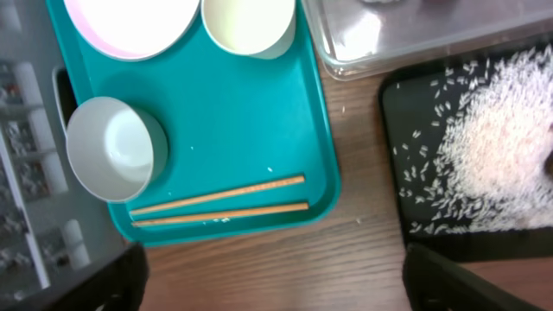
1. Distance between end-effector fingertips and the white cup at (251, 25)? Answer in centimeters.
19.6 cm
